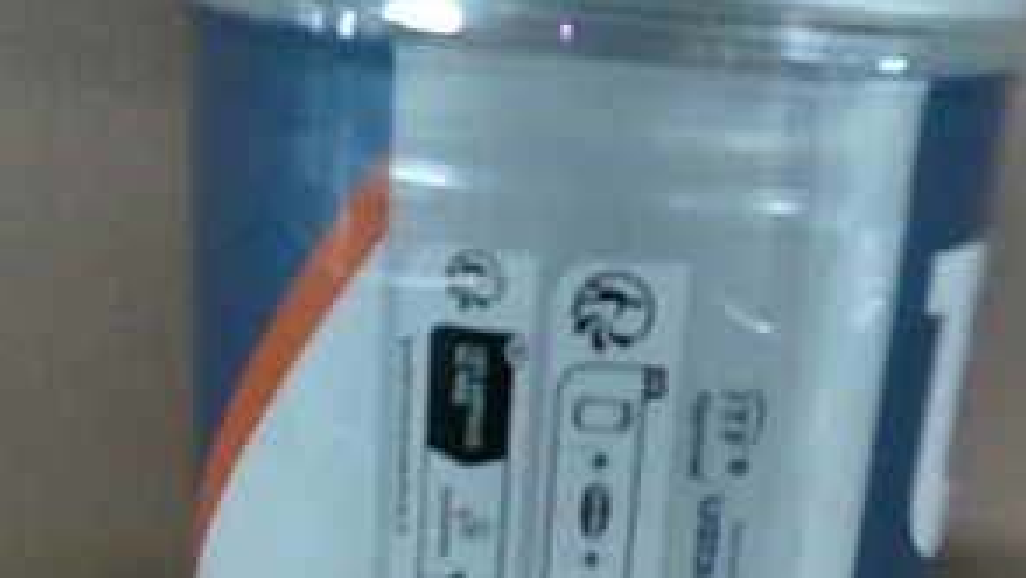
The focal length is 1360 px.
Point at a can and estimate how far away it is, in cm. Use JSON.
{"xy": [593, 236], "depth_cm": 10.0}
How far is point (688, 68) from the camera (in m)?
0.098
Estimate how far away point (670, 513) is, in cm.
10.6
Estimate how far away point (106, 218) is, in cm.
16.7
